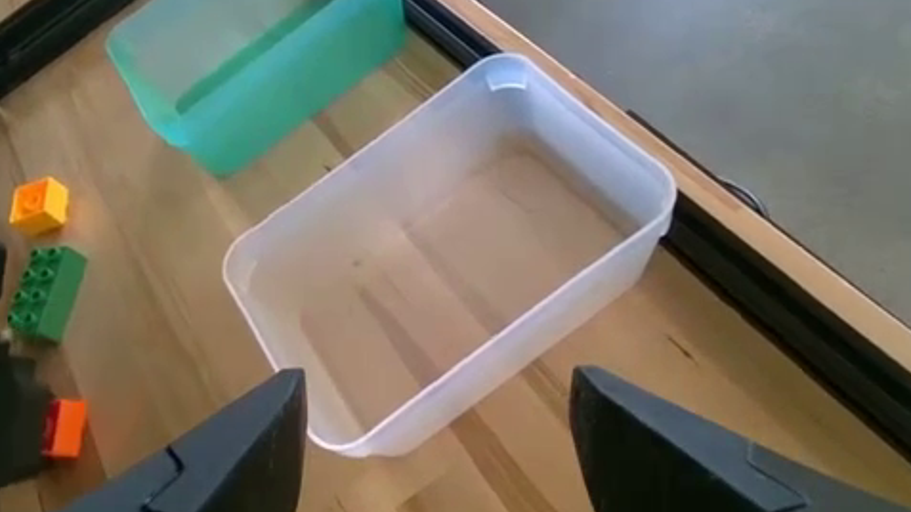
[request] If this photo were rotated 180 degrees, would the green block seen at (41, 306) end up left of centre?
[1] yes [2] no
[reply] 2
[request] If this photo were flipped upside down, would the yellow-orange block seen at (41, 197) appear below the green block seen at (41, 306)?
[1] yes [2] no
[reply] 1
